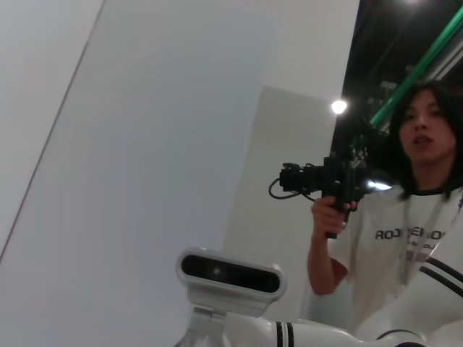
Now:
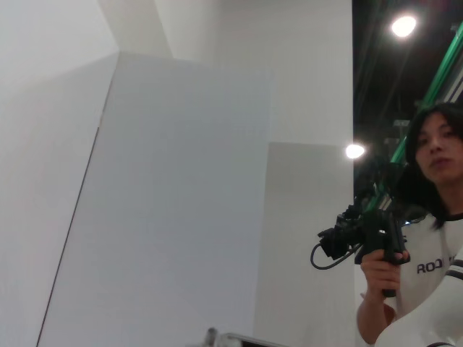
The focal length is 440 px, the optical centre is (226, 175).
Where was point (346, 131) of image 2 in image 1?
[336, 88]
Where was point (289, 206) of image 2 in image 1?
[266, 152]
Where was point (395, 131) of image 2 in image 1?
[381, 92]
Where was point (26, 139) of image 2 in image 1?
[11, 45]
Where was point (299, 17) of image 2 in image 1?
out of view
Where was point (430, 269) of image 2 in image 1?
[388, 236]
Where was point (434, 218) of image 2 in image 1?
[402, 190]
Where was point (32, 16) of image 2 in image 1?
out of view
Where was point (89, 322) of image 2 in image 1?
[56, 239]
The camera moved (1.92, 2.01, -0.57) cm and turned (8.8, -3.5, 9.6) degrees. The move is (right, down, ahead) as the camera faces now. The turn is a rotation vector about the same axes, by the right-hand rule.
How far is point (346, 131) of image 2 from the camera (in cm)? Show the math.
Same point in image 1: (336, 88)
Lens distortion: small
With the camera's turn undone = (336, 88) rotated by (-8.8, 3.5, -9.6) degrees = (352, 136)
Parallax in x = 352 - 346 = 6 px, too small to triangulate
Depth by eye ~ 207.4 cm
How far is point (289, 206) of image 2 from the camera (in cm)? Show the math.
Same point in image 1: (266, 152)
Lens distortion: small
With the camera's turn undone = (266, 152) rotated by (-8.8, 3.5, -9.6) degrees = (295, 211)
Parallax in x = 295 - 289 = 6 px, too small to triangulate
Depth by eye ~ 190.8 cm
